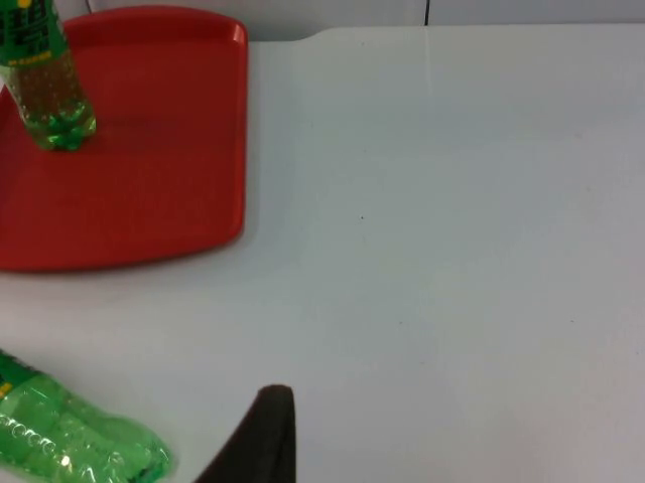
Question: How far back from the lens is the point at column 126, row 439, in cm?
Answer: From the viewpoint of this photo, the point at column 126, row 439 is 37.6 cm away.

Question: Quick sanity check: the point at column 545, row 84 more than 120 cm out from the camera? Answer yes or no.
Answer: no

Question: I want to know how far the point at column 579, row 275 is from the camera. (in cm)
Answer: The distance between the camera and the point at column 579, row 275 comes out to 48.0 cm.

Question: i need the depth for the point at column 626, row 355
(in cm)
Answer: The point at column 626, row 355 sits 43.4 cm from the camera.

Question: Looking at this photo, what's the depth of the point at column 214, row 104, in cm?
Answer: Relative to the camera, the point at column 214, row 104 sits at a depth of 63.8 cm.

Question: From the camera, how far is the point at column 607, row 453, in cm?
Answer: From the lens, the point at column 607, row 453 is about 39.0 cm away.

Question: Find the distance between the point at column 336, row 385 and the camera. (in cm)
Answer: The depth of the point at column 336, row 385 is 42.7 cm.

